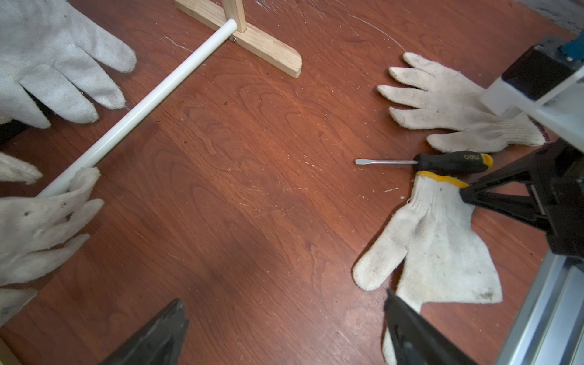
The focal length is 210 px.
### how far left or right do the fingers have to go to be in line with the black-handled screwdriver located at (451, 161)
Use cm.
19cm to the right

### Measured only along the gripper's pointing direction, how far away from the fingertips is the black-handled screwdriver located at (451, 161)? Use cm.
About 17cm

